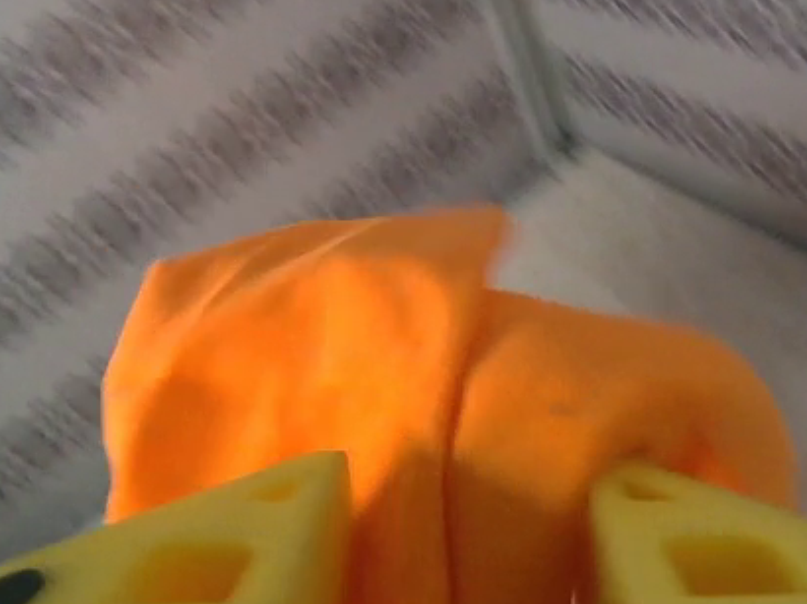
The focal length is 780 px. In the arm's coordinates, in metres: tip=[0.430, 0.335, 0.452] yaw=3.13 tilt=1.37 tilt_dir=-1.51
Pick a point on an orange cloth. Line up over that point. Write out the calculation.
Orange cloth: at (416, 388)
Going straight down, the gripper lands at: (460, 489)
Offset right in the picture ~ -0.002 m
Offset up in the picture ~ 0.007 m
Picture right, in the arm's axes = (cos(yaw), sin(yaw)) = (cos(3.13), sin(3.13)) = (-1.000, 0.012)
Picture up, in the arm's axes = (-sin(yaw), cos(yaw)) = (-0.012, -1.000)
Move = offset right * picture right + offset up * picture up = -0.002 * (-1.000, 0.012) + 0.007 * (-0.012, -1.000) = (0.002, -0.007) m
Goal = tip + move = (0.430, 0.335) + (0.002, -0.007) = (0.432, 0.328) m
Distance to move = sqrt(0.002**2 + (-0.007)**2) = 0.007 m
Lined up before the move (within 0.02 m)? 0.007 < 0.02, so yes
